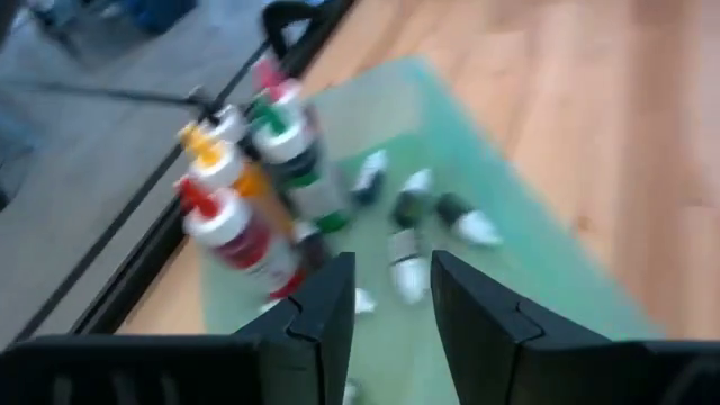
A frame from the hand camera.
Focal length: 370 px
point column 25, row 259 compared to point column 333, row 190, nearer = point column 333, row 190
dist point column 30, row 47 to the small white-capped bottle @ column 406, row 273 = 440.3 cm
real distance point column 127, row 84 to point column 379, row 258 = 273.2 cm
point column 585, row 270 vs point column 379, row 258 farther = point column 379, row 258
which nearer point column 80, row 41 vs the small white-capped bottle @ column 406, row 273 = the small white-capped bottle @ column 406, row 273
d(point column 333, row 190, point column 585, row 270) = 16.6 cm
distance camera to point column 127, row 84 = 235.5 cm
